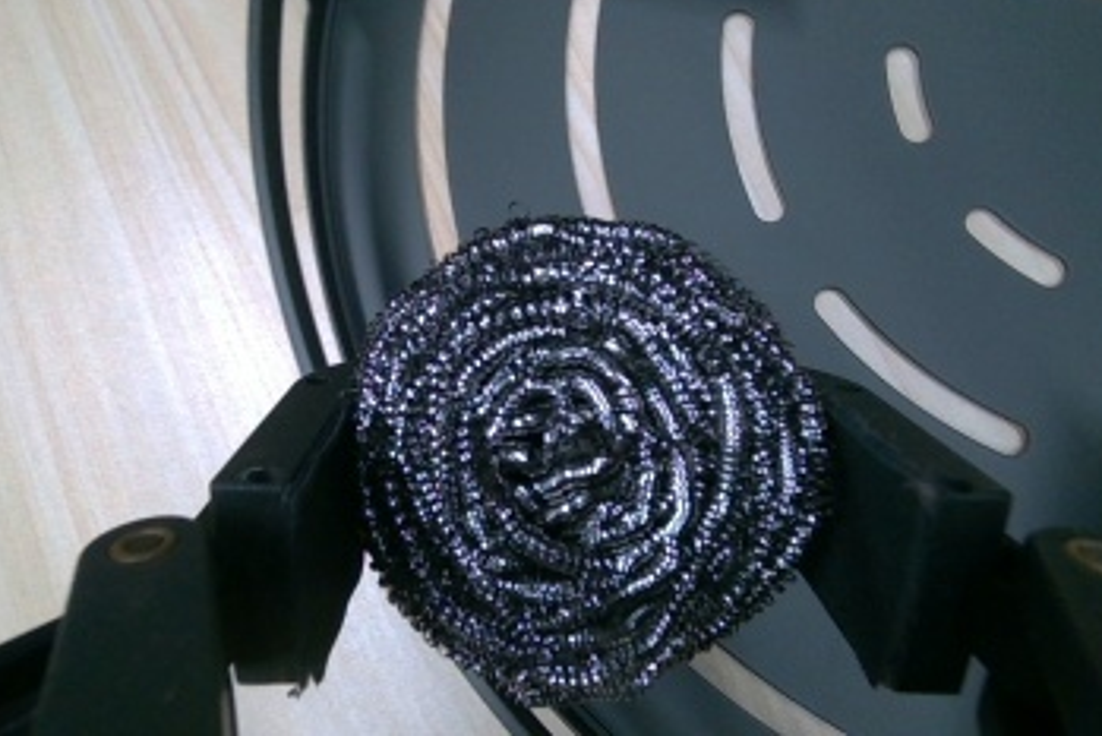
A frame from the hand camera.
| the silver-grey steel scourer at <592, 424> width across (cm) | 5.4 |
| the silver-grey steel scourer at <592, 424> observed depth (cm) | 7.6 |
